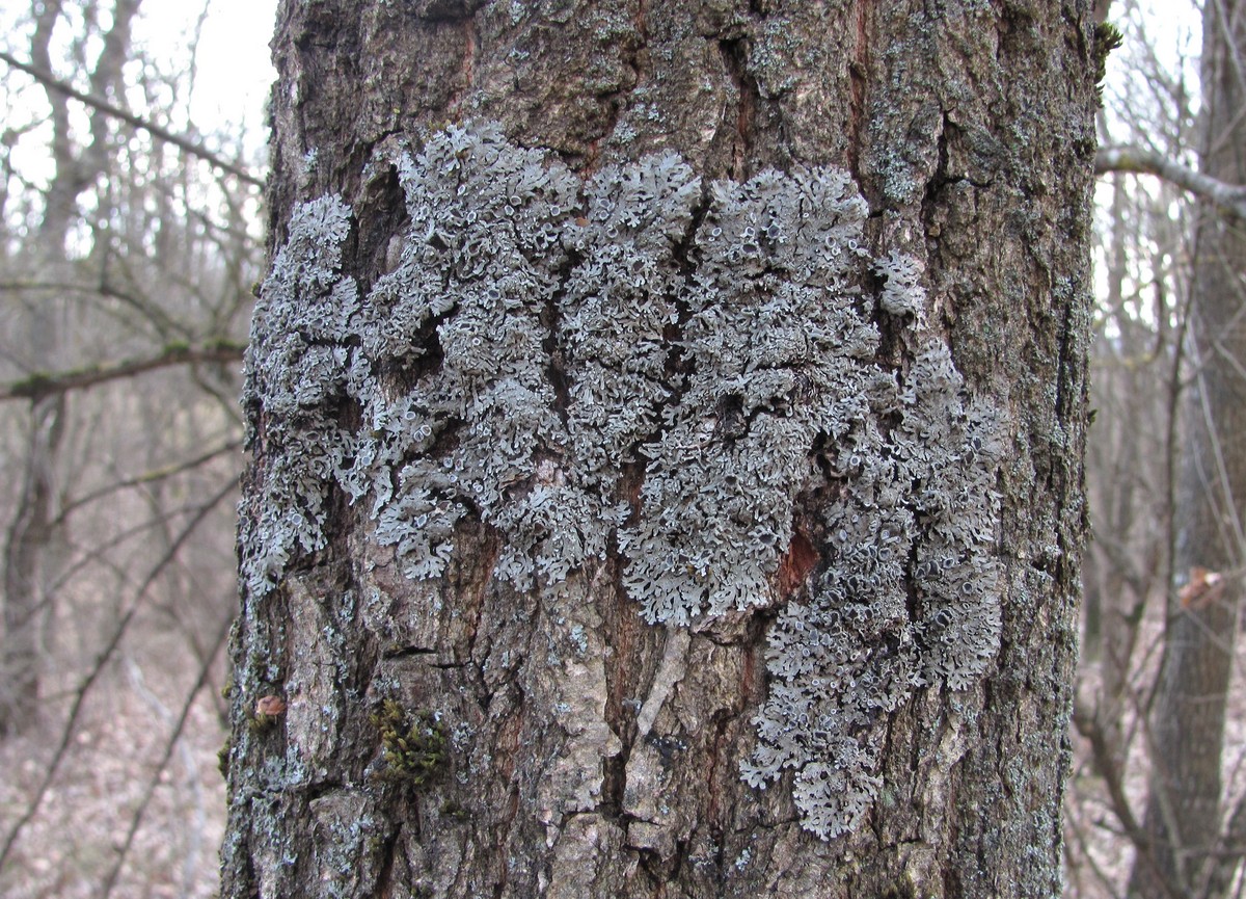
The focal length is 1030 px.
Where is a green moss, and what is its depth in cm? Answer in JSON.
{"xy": [410, 742], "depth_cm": 24.6}
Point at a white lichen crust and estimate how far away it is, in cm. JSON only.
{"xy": [653, 405], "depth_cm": 24.6}
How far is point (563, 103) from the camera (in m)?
0.25
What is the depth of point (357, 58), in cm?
26.9
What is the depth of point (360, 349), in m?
0.26
